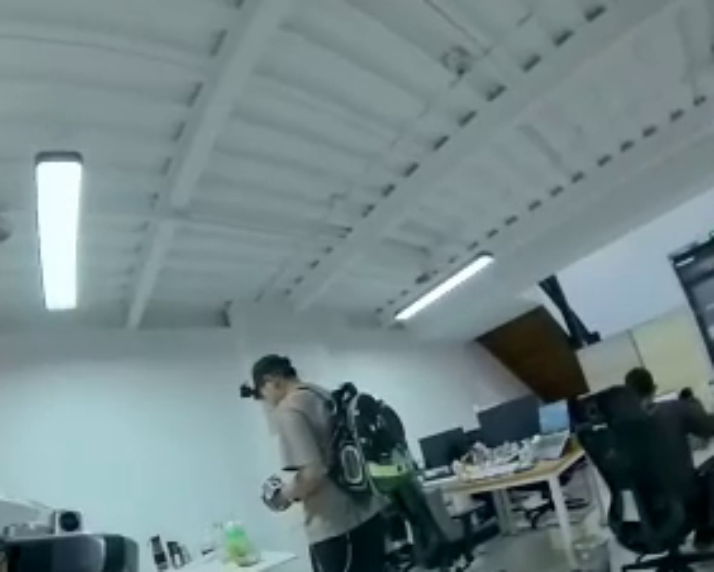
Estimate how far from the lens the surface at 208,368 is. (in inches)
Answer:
123.2 in
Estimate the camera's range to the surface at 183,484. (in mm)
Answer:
2455 mm
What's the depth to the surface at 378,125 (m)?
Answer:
2.345 m
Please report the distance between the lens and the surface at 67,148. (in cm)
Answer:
165.3 cm
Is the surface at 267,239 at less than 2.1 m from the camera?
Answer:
no
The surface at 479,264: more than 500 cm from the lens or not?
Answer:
no
